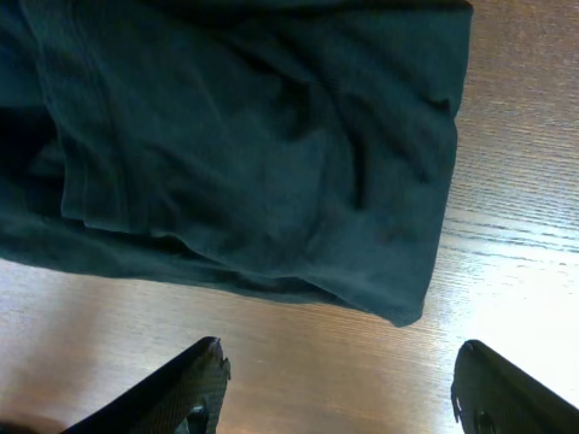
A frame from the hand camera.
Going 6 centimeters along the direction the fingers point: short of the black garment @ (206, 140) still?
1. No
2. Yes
2. Yes
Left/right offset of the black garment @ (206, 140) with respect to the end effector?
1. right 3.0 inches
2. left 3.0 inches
2. left 3.0 inches
